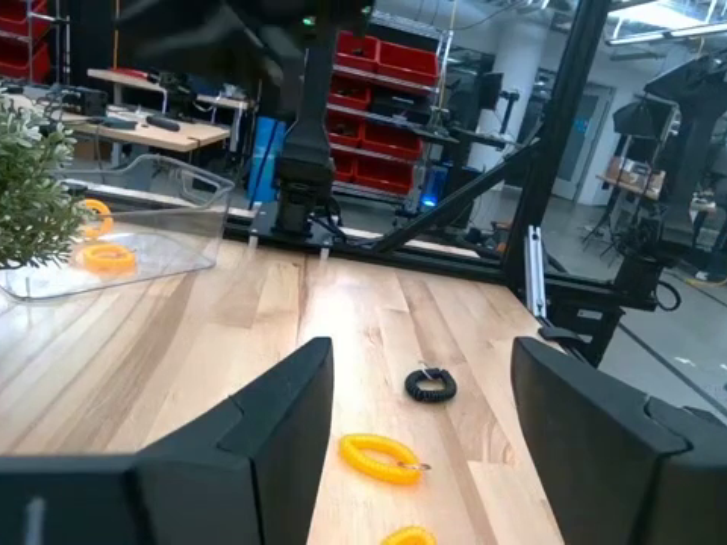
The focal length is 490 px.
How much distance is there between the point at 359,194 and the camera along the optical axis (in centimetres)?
394.0

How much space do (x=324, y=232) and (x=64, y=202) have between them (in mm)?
490

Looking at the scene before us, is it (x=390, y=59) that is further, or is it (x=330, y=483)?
(x=390, y=59)

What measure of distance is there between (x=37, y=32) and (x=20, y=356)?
4.28 metres

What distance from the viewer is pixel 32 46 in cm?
362.2

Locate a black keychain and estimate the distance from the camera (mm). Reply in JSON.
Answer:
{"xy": [429, 385], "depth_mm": 465}

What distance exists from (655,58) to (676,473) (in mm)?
5329

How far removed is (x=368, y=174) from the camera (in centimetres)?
388.6

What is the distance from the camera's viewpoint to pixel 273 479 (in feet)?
0.22

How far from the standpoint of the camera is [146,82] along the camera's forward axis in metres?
3.46

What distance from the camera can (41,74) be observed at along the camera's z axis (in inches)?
147.48

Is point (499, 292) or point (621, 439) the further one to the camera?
point (499, 292)

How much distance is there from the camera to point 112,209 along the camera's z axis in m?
0.73

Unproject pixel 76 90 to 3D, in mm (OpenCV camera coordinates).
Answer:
(-1156, -736, 2009)

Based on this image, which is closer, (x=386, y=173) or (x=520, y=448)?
(x=520, y=448)

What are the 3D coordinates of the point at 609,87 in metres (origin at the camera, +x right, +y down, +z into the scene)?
(2.190, -1.650, 4.268)

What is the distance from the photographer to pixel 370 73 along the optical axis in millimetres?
3400

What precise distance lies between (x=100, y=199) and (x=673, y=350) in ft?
11.80
